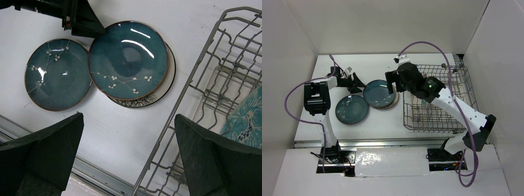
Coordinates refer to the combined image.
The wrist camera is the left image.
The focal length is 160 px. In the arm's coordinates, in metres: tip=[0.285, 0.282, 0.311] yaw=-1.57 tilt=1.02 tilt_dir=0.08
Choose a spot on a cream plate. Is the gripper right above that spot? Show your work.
Cream plate: pixel (163, 91)
Where the gripper would land: (148, 119)
Error right in the image ≈ 0.041 m
Error up in the image ≈ 0.072 m
Image right, in the arm's axes = (cos(yaw), sin(yaw)) = (cos(-1.57), sin(-1.57)) = (0.001, -1.000)
Image up, in the arm's axes = (-sin(yaw), cos(yaw)) = (1.000, 0.001)
Move = error right × image right + error up × image up = 0.041 × (0.001, -1.000) + 0.072 × (1.000, 0.001) = (0.072, -0.041) m
Target = tip + move = (0.285, 0.282) + (0.072, -0.041) = (0.357, 0.241) m
Length of the move = √(0.072² + (-0.041)²) = 0.083 m
Lined up (within 0.02 m)? 0.083 ≥ 0.02, so no
